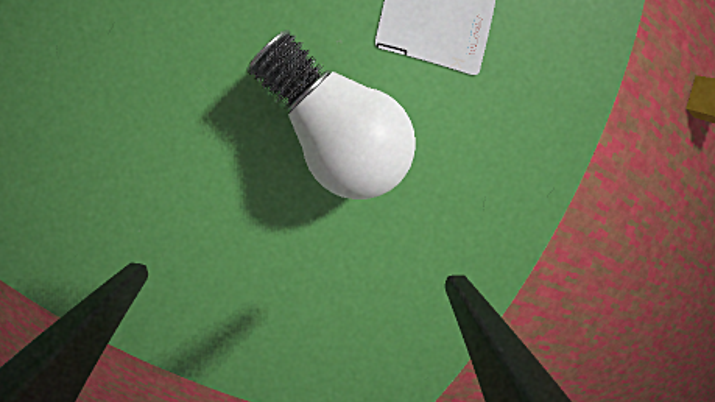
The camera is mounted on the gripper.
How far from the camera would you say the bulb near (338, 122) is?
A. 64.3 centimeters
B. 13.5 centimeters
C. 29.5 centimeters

B

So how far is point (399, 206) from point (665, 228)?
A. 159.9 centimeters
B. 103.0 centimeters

A

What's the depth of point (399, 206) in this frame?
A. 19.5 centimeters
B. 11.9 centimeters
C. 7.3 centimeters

A

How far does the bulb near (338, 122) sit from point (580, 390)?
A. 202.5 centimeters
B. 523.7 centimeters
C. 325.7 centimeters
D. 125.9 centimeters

A

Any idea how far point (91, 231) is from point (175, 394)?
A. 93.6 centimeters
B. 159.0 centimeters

B

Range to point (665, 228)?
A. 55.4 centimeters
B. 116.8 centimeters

B

